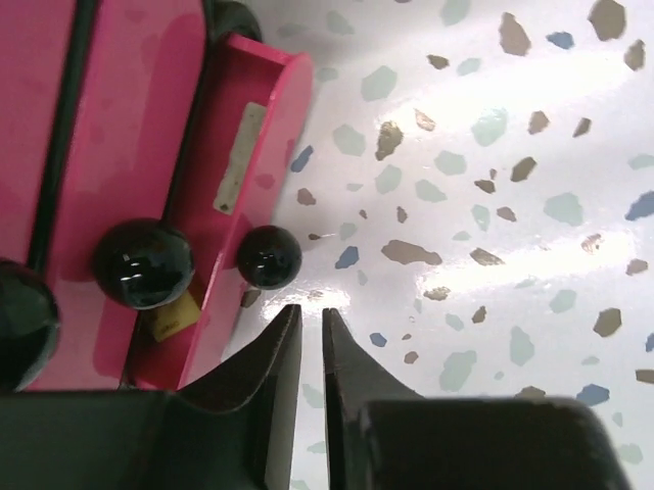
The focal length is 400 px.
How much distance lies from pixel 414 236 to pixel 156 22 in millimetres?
146

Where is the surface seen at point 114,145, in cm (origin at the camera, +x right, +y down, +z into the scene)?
(-6.4, -3.0, 11.6)

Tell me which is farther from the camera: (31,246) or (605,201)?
(605,201)

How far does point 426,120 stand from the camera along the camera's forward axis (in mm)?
198

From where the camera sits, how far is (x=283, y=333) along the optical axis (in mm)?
125

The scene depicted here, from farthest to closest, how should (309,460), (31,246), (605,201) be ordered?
(309,460)
(605,201)
(31,246)

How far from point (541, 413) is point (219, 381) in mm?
63

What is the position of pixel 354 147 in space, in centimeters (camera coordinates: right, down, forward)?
(1.1, -5.2, 20.6)

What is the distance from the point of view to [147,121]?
125 mm

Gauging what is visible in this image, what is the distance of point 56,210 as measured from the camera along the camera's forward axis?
4.18 inches

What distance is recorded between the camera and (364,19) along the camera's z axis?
7.64 inches

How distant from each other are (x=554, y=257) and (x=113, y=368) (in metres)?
0.214

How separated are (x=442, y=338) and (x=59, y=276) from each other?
17.8 centimetres

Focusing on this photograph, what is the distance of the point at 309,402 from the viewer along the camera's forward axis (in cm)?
23.6

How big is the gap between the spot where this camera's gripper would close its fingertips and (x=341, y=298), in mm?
74

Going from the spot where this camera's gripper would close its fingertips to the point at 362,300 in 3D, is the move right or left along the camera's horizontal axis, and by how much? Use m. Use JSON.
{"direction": "right", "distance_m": 0.024}

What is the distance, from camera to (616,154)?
0.188m

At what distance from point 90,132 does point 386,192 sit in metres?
0.138

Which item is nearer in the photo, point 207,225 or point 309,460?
point 207,225

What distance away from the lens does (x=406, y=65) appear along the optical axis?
19.5 centimetres

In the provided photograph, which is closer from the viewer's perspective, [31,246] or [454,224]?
[31,246]

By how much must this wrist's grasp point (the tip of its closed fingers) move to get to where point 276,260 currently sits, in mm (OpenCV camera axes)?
(-17, -19, 29)

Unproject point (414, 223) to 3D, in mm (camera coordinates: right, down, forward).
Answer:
(42, -13, 208)

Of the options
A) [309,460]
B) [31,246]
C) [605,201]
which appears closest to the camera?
[31,246]

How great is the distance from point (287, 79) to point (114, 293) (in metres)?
0.099

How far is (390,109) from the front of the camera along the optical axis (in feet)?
0.656

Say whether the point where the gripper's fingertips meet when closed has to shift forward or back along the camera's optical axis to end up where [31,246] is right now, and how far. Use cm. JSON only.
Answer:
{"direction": "back", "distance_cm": 4.1}
